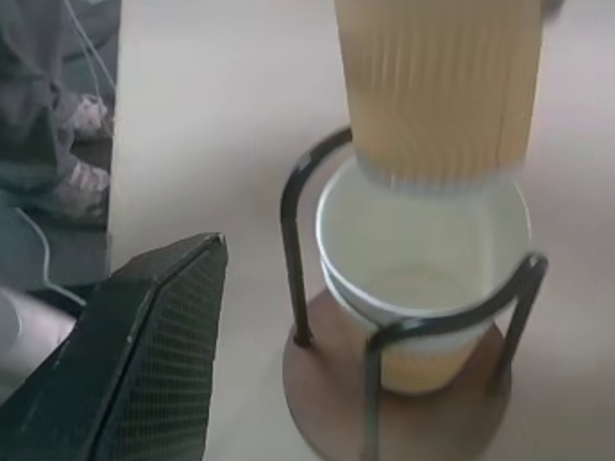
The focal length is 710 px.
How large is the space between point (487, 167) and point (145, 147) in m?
0.257

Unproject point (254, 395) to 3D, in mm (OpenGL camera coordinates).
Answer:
(-23, -72, -317)

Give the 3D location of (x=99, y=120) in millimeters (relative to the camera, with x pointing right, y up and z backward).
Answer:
(-409, 218, -1420)

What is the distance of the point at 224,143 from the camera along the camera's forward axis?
0.406 meters

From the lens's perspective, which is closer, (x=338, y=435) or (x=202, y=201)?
(x=338, y=435)

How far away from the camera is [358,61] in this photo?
0.181 meters

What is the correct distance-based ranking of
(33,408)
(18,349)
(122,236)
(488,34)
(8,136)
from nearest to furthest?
(33,408) → (488,34) → (122,236) → (18,349) → (8,136)

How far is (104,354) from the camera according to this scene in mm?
71

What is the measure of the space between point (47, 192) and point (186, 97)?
945 millimetres

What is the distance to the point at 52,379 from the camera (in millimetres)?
69

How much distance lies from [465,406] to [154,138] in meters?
0.227

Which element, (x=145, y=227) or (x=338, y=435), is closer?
(x=338, y=435)

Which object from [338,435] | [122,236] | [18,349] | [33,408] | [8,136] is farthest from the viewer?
[8,136]

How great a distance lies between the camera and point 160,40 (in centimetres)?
45.9

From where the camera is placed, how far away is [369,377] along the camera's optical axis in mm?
234

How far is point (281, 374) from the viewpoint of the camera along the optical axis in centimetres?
32.2

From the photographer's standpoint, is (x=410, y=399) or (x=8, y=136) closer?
(x=410, y=399)

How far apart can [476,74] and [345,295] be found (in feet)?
0.302

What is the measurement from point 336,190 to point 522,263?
0.068m

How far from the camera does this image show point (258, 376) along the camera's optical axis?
1.057 ft

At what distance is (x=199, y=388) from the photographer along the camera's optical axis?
0.303ft

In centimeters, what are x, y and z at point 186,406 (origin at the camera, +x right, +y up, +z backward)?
(-1.4, -2.1, -8.6)

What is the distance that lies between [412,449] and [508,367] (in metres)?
0.053
